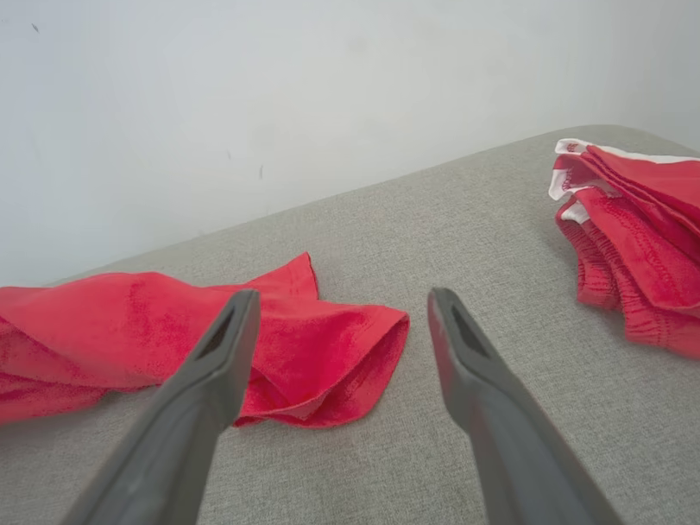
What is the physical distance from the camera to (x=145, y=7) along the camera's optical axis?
0.465 m

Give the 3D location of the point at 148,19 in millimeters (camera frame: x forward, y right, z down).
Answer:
(471, -228, -276)

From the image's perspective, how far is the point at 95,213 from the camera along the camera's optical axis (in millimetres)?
584

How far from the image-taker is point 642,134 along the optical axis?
0.419 meters

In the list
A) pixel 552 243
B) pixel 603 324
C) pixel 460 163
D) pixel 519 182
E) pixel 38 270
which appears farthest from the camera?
pixel 38 270

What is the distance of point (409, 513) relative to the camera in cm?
17.8

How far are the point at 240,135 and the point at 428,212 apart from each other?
1.021 feet

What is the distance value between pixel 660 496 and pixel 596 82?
571mm

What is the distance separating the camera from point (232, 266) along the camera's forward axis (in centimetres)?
36.1

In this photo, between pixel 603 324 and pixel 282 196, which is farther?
pixel 282 196

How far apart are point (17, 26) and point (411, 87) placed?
0.462 meters

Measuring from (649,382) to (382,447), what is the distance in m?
0.129

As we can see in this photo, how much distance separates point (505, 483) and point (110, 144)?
604 mm

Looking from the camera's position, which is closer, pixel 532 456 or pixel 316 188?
pixel 532 456

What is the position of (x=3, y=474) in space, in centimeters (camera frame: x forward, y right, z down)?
(23.8, -19.8, 12.1)

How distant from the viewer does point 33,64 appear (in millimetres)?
480

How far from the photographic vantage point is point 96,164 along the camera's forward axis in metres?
0.548

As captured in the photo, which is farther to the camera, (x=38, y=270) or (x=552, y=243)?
(x=38, y=270)

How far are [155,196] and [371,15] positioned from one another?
366mm

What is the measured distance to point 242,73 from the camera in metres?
0.512

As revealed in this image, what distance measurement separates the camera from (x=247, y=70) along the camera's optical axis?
0.510 metres

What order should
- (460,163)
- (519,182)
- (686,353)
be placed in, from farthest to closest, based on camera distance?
(460,163) → (519,182) → (686,353)

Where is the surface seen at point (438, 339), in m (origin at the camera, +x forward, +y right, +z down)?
(0.095, 0.020, 0.017)
